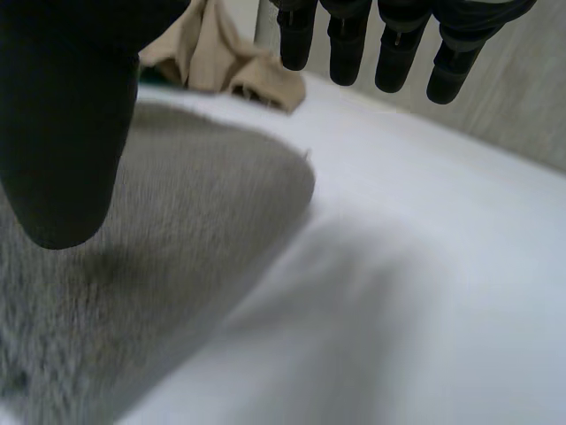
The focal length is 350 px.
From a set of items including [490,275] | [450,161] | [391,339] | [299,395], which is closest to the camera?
[299,395]

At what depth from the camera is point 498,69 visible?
551mm

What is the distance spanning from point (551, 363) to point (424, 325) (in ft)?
0.235

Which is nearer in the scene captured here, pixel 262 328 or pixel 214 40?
pixel 262 328

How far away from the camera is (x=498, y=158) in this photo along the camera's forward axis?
1.741 feet

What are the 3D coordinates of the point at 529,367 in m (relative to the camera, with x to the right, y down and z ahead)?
(0.136, 0.087, 0.189)

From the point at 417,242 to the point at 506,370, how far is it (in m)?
0.107

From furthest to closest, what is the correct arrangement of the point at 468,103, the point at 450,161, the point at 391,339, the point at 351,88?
the point at 351,88 > the point at 468,103 > the point at 450,161 > the point at 391,339

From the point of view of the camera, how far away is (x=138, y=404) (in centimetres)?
14.1

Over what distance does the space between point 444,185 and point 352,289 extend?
0.225m

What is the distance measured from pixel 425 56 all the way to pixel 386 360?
0.606 meters

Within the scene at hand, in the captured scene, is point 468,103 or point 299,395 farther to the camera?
point 468,103

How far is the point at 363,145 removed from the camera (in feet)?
1.433

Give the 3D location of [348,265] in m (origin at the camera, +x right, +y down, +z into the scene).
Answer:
(0.046, 0.037, 0.234)

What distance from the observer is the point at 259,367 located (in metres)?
0.162

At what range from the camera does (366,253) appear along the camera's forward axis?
0.814 feet

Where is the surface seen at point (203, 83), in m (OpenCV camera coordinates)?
(-0.103, -0.171, 0.472)

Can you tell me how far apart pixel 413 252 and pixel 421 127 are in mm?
406

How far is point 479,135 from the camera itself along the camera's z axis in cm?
59.6

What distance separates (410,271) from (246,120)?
281 mm

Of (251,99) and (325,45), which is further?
(325,45)

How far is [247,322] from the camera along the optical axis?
18.2 cm

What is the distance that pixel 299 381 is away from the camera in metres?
0.160
